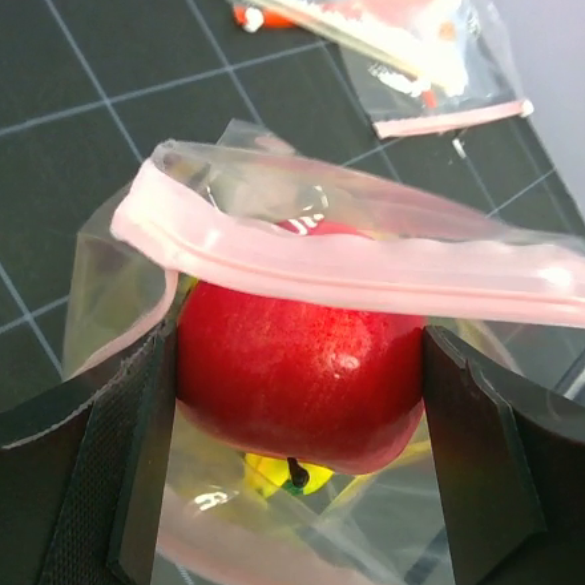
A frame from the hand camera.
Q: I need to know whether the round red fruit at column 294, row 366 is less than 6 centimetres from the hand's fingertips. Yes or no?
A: Yes.
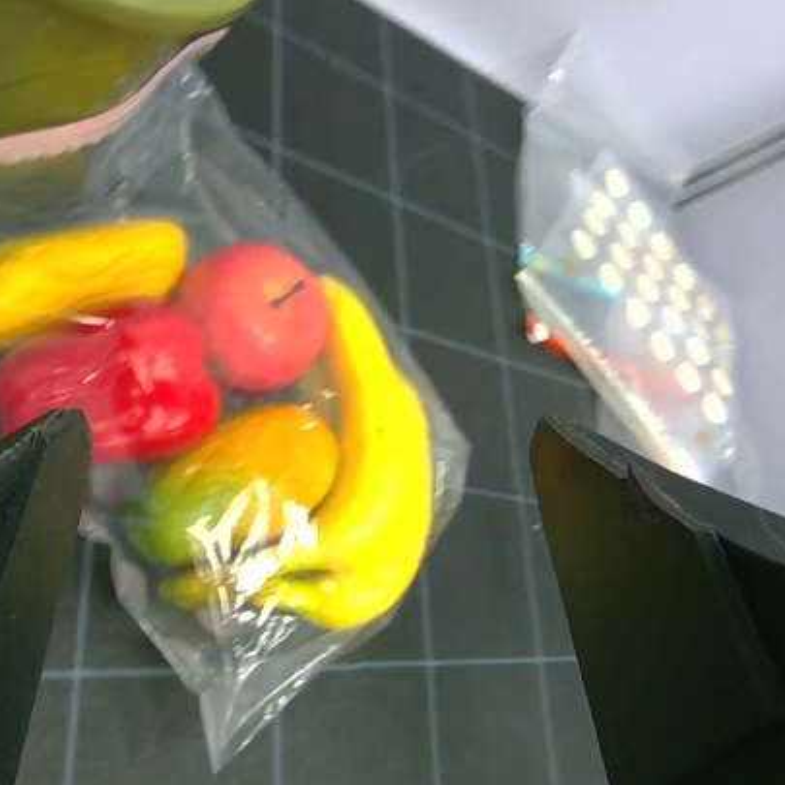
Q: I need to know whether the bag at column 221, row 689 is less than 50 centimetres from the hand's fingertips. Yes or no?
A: Yes.
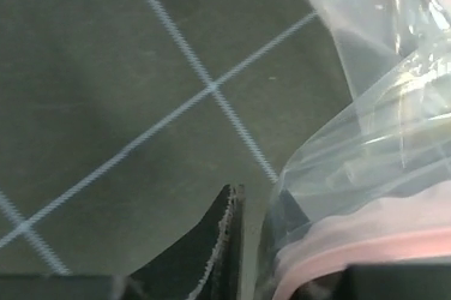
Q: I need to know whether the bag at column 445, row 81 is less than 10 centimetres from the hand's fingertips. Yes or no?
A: No.
